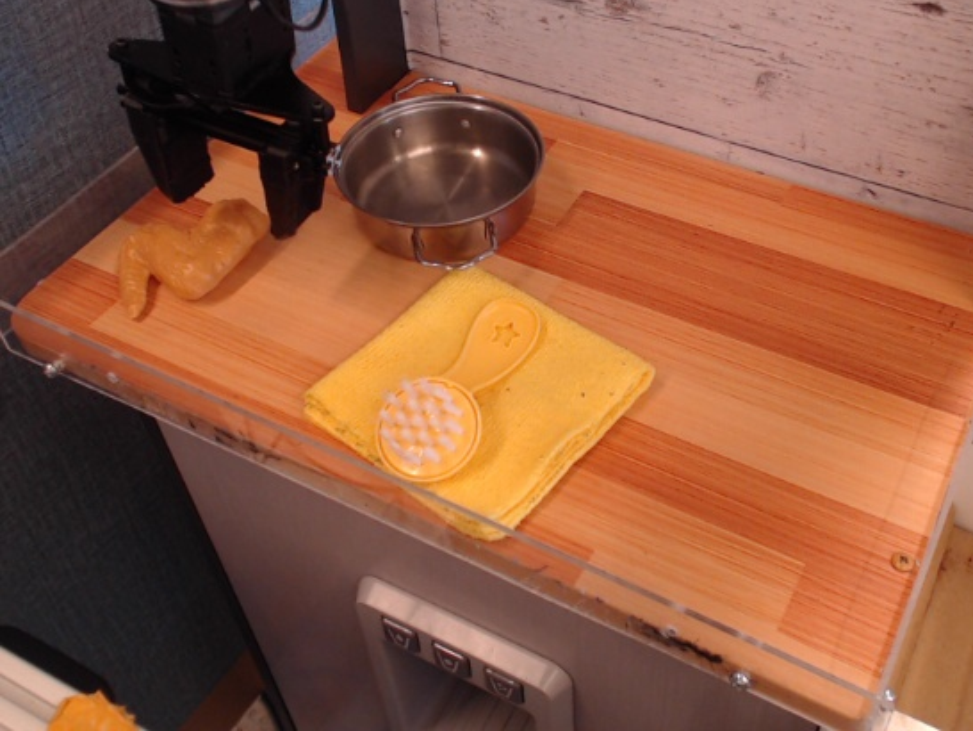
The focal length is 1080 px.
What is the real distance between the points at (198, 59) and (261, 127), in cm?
3.9
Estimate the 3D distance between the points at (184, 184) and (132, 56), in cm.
6.3
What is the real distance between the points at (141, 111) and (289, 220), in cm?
7.3
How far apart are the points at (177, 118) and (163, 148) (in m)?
0.016
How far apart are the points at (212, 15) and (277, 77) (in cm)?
4.5
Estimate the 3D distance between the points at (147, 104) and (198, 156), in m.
0.042
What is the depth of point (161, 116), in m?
0.447
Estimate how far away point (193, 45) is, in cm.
41.0
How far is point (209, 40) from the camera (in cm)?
40.4
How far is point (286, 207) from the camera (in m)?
0.446
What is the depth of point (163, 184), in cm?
47.1
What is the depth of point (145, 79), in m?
0.447
